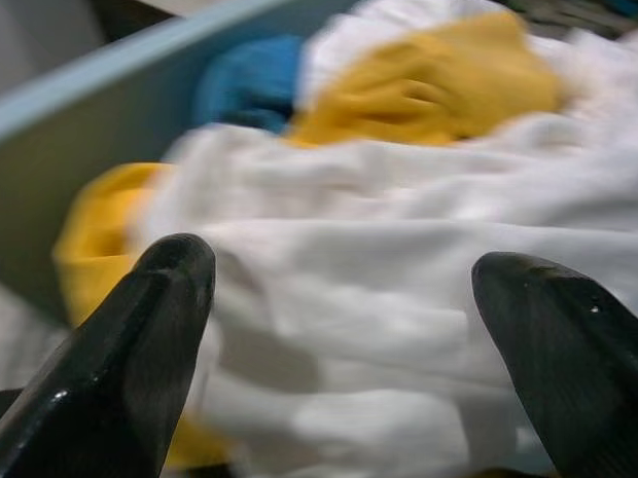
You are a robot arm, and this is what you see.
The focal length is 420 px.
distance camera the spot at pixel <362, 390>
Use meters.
It's 0.115 meters away.
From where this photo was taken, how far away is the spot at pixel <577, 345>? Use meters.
It's about 0.067 meters away.
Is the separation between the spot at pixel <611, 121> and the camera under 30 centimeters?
yes
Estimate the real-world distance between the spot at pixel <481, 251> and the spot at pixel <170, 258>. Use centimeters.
I'd say 8.1 centimeters.
